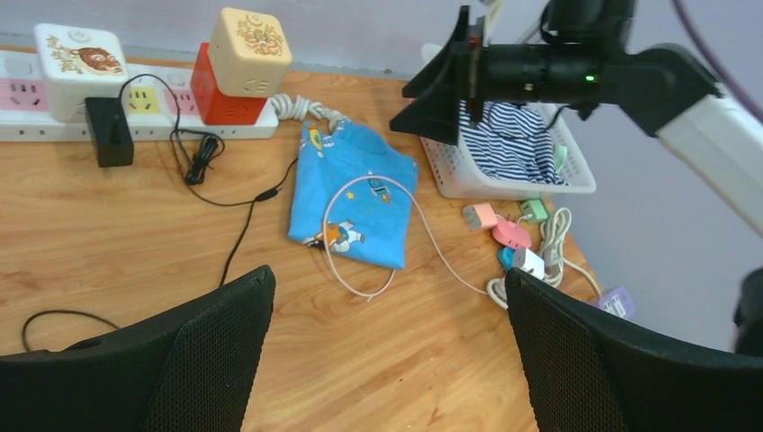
Operator: If a perception system reported the black plug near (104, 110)'s side relative to the gripper in the camera view with left and right swapped by a bug, which side would it report, left or right?
Robot: Right.
Operator: Is 'go right' good advice for getting the gripper to the white power strip, judging by the camera view?
Robot: No.
Operator: Cutting the print down the middle and keeping only the left piece, would you still have most of the white power strip?
Robot: Yes.
